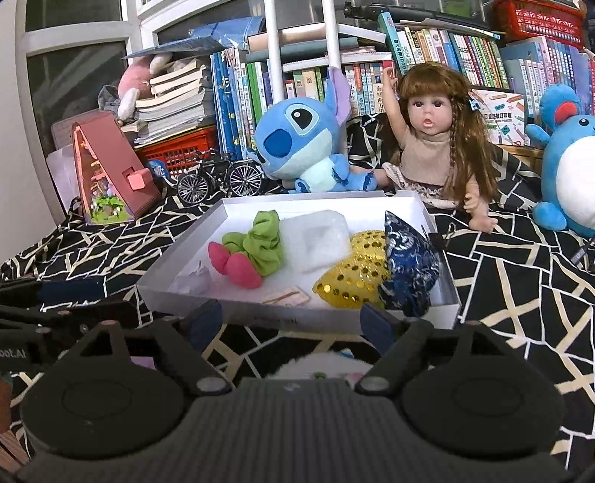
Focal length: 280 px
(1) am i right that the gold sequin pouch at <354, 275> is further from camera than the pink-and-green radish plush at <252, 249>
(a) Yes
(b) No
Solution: b
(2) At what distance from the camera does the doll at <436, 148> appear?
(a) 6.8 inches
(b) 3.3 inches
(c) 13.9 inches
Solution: c
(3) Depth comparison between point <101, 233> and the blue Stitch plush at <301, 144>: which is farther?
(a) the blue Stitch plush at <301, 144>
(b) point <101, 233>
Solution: b
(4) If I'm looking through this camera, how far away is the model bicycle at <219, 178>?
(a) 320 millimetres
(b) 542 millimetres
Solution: b
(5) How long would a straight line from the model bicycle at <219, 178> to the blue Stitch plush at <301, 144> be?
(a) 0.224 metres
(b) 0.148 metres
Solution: a
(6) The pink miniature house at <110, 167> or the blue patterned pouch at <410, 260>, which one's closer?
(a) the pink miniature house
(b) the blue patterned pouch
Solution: b
